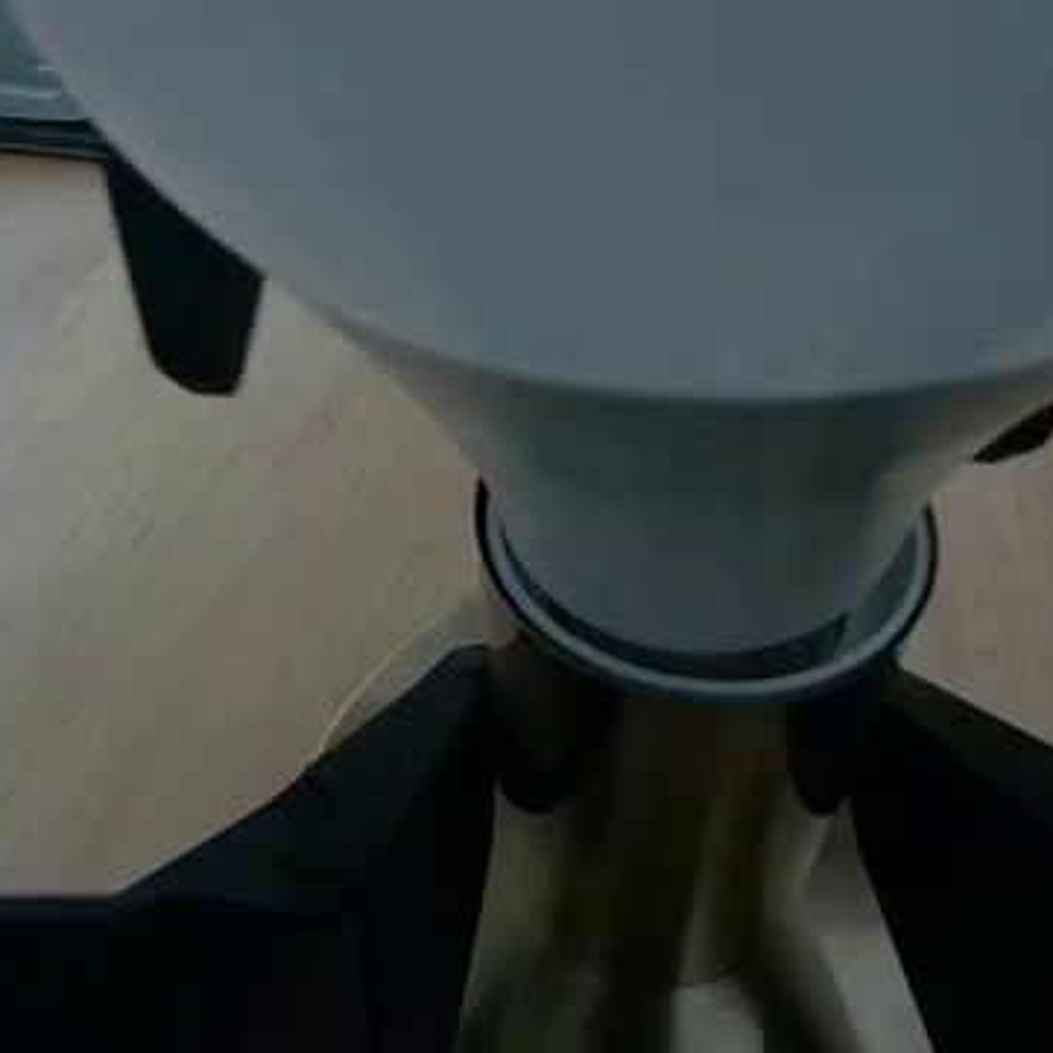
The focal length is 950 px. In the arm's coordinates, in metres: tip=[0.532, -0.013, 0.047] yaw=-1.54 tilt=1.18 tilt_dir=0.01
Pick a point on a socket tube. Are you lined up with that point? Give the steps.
Socket tube: pixel (665, 881)
Where the gripper would land, going straight down: (638, 881)
Gap right in the picture: about -0.002 m
Gap up in the picture: about -0.022 m
Picture right, in the arm's axes = (cos(yaw), sin(yaw)) = (cos(-1.54), sin(-1.54)) = (0.031, -1.000)
Picture up, in the arm's axes = (-sin(yaw), cos(yaw)) = (1.000, 0.031)
Move = gap right * picture right + gap up * picture up = -0.002 * (0.031, -1.000) + (-0.022) * (1.000, 0.031) = (-0.022, 0.001) m
Target = tip + move = (0.532, -0.013) + (-0.022, 0.001) = (0.510, -0.012) m
Distance to move = sqrt((-0.022)^2 + 0.001^2) = 0.022 m
Lined up (within 0.02 m)? 0.022 >= 0.02, so no
